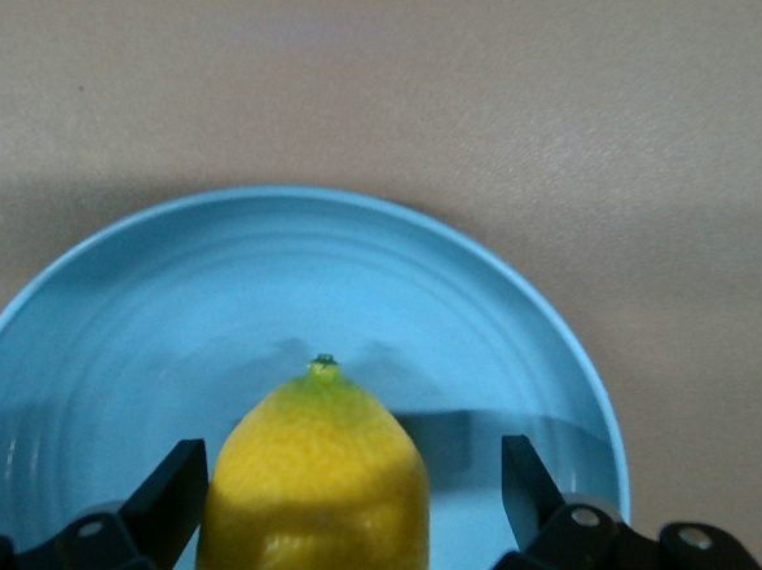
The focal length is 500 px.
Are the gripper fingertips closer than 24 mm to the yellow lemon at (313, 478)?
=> no
